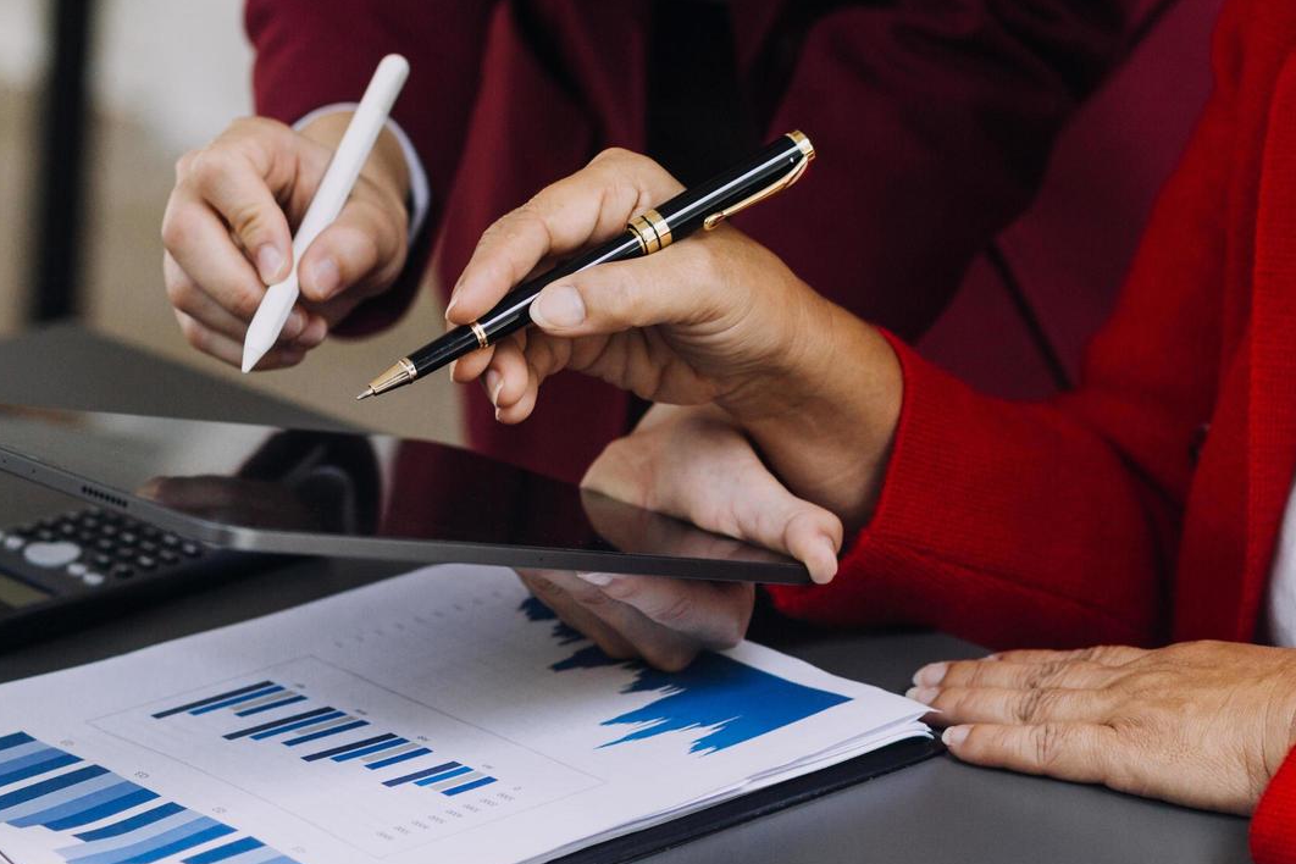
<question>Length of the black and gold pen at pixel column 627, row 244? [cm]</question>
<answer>Probably 14.6 cm.</answer>
